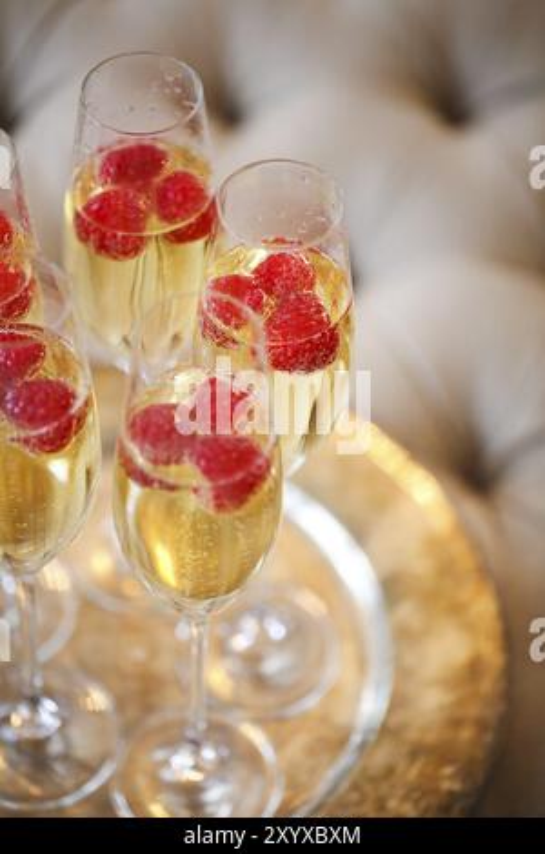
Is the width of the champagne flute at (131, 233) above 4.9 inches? No
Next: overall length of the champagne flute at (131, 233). 8.1 inches
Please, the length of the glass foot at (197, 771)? 2.4 inches
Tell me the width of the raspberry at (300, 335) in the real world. 1.0 inches
